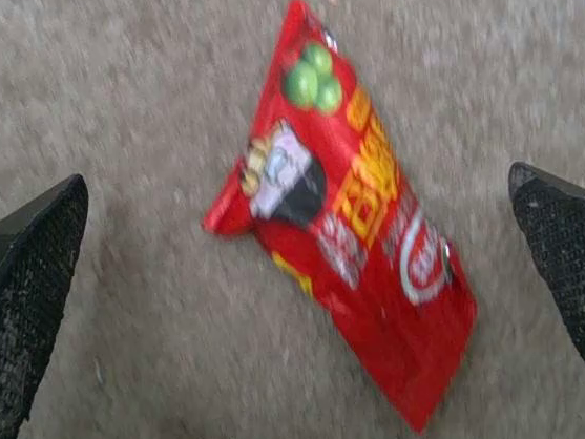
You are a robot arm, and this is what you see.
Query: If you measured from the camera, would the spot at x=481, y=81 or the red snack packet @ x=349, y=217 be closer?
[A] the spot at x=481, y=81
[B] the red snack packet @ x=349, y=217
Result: B
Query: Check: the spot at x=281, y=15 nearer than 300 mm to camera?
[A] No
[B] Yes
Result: B
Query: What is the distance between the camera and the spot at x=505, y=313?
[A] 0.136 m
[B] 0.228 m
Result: A
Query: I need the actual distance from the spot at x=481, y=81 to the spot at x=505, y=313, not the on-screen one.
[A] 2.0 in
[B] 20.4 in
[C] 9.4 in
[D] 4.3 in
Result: A
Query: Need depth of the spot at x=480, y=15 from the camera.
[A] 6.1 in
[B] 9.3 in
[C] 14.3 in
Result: A
